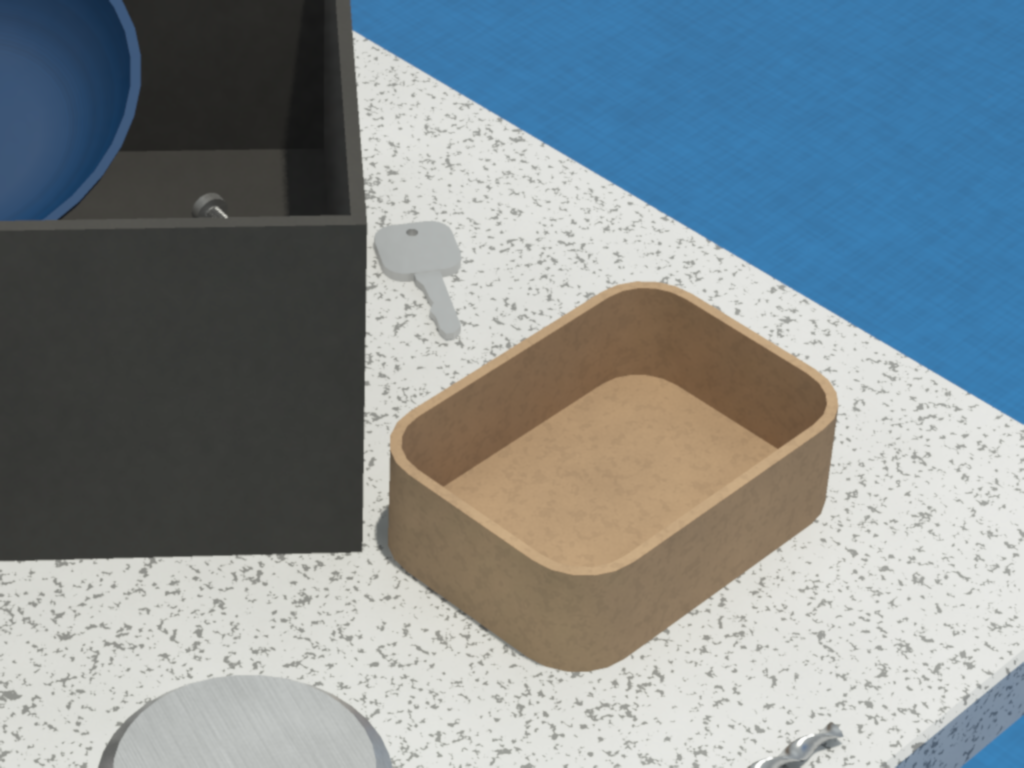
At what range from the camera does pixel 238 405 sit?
0.92 meters

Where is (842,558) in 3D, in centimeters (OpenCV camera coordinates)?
(9.7, 5.1, 96.4)

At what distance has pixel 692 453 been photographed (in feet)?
3.26

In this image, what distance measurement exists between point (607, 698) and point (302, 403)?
0.389ft

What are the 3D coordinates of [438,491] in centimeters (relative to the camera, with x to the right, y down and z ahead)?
(-2.1, 3.0, 92.4)

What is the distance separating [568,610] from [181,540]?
120 mm

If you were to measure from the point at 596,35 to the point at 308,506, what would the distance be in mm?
1683

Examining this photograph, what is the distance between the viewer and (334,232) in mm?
882

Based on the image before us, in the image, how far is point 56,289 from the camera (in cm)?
88.7

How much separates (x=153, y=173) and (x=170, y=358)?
0.646ft

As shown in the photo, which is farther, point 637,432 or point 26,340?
point 637,432

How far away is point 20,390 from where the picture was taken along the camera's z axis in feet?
2.98

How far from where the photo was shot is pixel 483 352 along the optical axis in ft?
3.38

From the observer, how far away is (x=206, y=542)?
0.95 metres

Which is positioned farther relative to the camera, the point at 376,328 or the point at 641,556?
the point at 376,328

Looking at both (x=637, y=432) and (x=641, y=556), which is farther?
(x=637, y=432)

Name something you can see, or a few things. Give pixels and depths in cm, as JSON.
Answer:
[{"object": "tray", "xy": [609, 473], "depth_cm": 98.4}]

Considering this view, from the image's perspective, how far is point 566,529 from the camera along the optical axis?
0.96 meters
